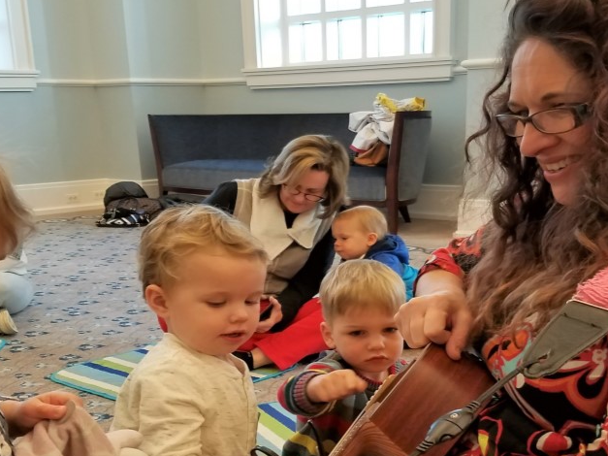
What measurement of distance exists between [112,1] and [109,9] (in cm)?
7

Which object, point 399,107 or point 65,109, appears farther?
point 65,109

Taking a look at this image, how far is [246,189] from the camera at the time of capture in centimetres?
232

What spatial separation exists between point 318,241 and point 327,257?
3.8 inches

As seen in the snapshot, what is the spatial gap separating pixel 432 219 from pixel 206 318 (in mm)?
3634

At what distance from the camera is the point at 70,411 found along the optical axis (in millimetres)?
864

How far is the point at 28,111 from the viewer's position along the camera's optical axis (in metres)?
5.05

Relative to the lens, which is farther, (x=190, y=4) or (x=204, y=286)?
(x=190, y=4)

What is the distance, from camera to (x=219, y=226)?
1053mm

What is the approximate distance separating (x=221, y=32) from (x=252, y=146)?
3.63 ft

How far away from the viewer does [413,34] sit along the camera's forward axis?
4.54 metres

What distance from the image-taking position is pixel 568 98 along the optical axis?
2.63ft

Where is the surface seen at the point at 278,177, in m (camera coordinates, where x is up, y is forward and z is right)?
(0.17, 2.20, -0.09)

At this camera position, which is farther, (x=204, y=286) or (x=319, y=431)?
(x=319, y=431)

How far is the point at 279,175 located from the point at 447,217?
2.50 metres

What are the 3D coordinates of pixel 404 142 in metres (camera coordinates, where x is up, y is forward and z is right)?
(0.51, 3.78, 0.60)

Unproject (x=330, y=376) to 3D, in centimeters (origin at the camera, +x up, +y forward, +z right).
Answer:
(-26, 111, 5)

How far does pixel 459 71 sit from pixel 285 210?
248 cm

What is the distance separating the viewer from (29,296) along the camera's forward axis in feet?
9.08

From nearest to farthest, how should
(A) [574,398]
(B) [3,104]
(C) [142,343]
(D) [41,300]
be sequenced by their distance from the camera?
(A) [574,398] < (C) [142,343] < (D) [41,300] < (B) [3,104]

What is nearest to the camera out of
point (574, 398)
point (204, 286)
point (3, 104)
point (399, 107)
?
point (574, 398)

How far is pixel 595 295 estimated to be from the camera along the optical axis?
69 centimetres

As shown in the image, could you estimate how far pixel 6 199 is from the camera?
0.74 meters
